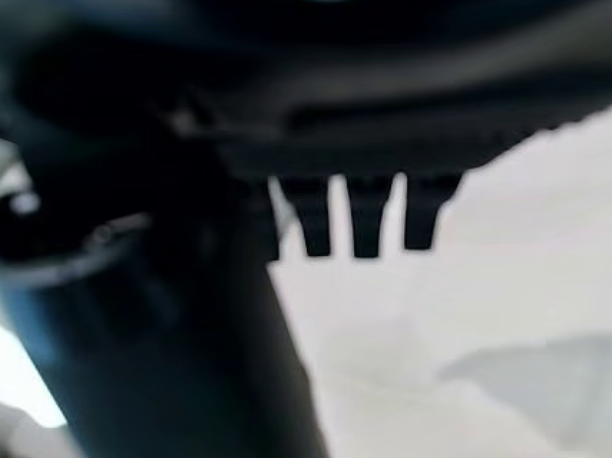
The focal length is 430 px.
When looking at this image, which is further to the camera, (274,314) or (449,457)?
(449,457)

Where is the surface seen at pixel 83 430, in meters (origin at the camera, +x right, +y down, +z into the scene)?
(-0.035, 0.032, 0.072)

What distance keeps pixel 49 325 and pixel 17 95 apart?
30mm

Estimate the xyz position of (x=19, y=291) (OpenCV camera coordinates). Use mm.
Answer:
(-38, 8, 62)

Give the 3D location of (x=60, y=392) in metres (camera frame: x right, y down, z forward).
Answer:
(-0.037, 0.025, 0.070)

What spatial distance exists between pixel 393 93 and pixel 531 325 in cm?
28.4

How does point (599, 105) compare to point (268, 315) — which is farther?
point (268, 315)

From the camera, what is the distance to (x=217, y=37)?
0.051 m

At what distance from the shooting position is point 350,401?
0.367 m

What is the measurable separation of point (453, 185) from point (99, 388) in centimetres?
8.9

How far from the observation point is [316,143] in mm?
67

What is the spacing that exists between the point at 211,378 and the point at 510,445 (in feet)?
0.852

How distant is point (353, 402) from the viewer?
36.4 cm

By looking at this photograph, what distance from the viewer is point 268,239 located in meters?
0.107

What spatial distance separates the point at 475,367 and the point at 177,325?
0.939 ft

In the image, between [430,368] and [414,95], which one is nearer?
[414,95]

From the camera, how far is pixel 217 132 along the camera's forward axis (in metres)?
0.063

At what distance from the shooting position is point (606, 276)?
265mm

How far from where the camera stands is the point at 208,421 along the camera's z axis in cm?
7.3

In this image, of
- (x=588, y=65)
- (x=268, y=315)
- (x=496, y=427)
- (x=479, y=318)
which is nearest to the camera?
(x=588, y=65)

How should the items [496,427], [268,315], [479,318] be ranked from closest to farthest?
[268,315] < [496,427] < [479,318]

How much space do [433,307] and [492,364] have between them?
0.246 ft

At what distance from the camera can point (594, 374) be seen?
24.0 centimetres
